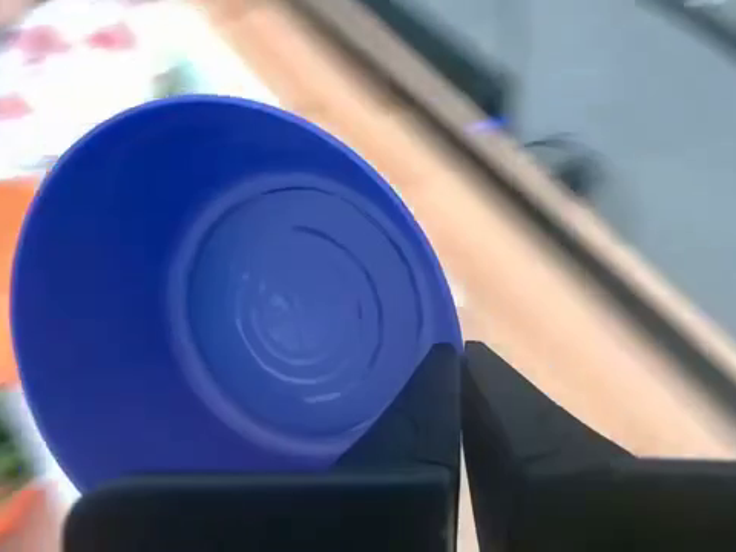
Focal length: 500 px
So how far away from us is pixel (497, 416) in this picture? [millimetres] around 71 mm
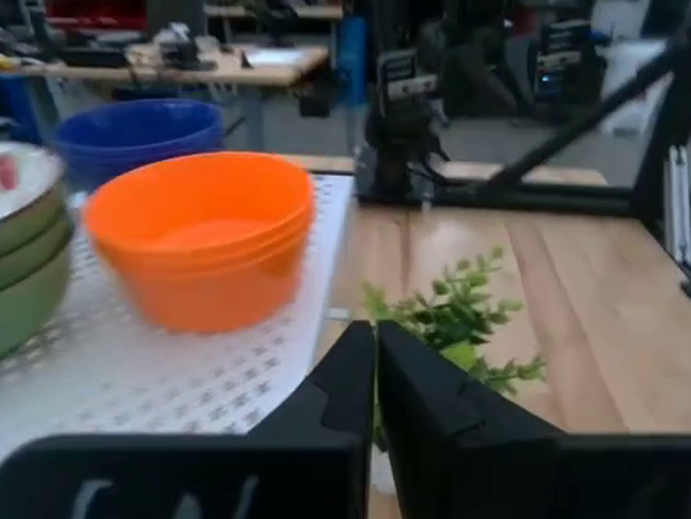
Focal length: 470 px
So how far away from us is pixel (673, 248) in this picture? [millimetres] around 622 mm
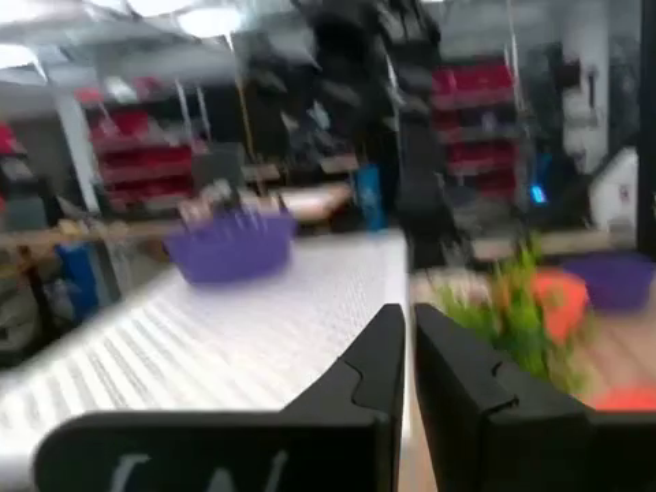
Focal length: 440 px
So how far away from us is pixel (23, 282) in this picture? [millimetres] around 3038 mm
